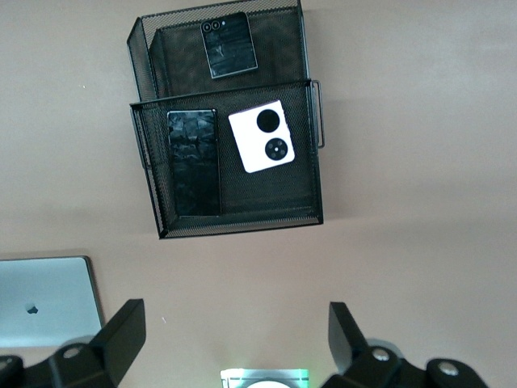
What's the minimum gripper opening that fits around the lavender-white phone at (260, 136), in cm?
Maybe 7.4 centimeters.
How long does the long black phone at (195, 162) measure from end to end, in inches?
I'd put the long black phone at (195, 162) at 6.1 inches.
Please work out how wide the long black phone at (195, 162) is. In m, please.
About 0.072 meters, judging by the image.
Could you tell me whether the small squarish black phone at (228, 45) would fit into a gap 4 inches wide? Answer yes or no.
yes
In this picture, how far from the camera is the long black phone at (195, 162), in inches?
Maybe 17.8 inches.
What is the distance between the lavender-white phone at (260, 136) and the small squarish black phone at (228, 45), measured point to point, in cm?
Approximately 15.5 centimeters.
